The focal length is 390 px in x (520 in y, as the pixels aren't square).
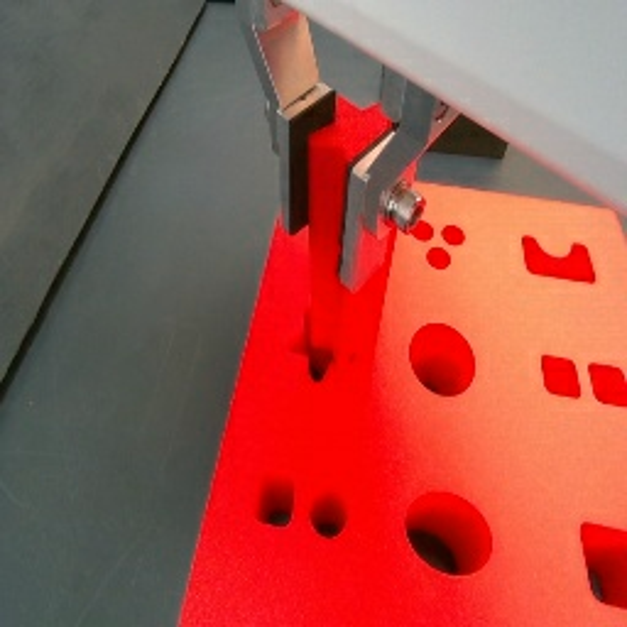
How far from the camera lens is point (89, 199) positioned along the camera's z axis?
1.101 ft

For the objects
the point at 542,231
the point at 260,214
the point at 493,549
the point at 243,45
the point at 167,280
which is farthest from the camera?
the point at 243,45

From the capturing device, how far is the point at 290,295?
0.758 feet

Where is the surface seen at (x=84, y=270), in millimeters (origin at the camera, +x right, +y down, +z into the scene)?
(-181, -28, 310)

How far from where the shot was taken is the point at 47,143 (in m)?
0.32

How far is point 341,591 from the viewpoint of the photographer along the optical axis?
158 mm

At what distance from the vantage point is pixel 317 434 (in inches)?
7.48

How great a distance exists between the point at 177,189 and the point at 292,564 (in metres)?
0.28

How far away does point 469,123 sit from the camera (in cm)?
35.1

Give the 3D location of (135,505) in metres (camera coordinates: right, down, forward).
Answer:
(-0.100, 0.084, 0.224)

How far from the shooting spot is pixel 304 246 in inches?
9.86

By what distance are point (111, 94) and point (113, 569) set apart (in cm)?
33.1

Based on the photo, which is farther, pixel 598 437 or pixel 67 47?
pixel 67 47

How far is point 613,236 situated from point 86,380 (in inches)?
14.20

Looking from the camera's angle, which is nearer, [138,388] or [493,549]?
[493,549]

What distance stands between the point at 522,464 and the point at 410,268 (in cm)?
10.2

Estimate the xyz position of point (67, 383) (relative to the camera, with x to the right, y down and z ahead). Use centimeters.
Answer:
(-16.5, 3.5, 26.3)

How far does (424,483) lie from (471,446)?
0.03 metres

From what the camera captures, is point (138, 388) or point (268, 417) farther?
point (138, 388)

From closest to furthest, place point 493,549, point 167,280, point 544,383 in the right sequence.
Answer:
point 493,549 → point 544,383 → point 167,280

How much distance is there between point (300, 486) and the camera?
179 mm

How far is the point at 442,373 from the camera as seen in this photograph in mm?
236

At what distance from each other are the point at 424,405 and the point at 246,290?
15.6cm
